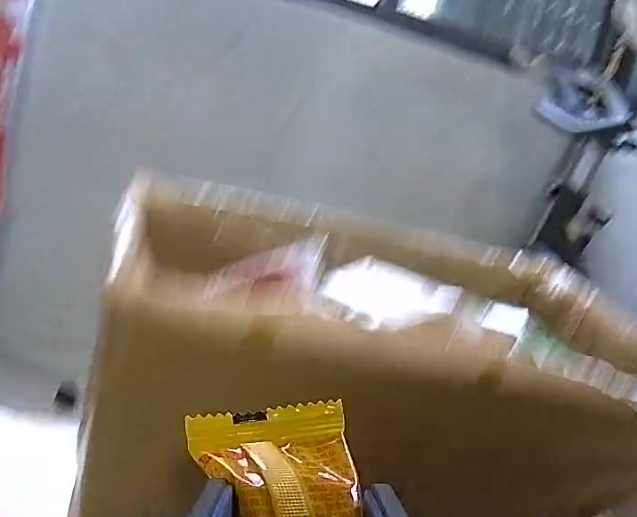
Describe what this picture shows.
A gripper holds a small shiny yellow-orange packet in front of an open cardboard box with several items inside, with a plain pale grey surface behind it.

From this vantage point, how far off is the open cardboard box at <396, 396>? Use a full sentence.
The open cardboard box at <396, 396> lies at roughly 232 mm from the camera.

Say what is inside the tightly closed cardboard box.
The cardboard box is actually open at the top, with some blurry white and pinkish items visible inside.

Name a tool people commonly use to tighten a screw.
A screwdriver

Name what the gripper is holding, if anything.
A small yellow-orange packet

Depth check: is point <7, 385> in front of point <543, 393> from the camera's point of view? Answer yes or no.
No.

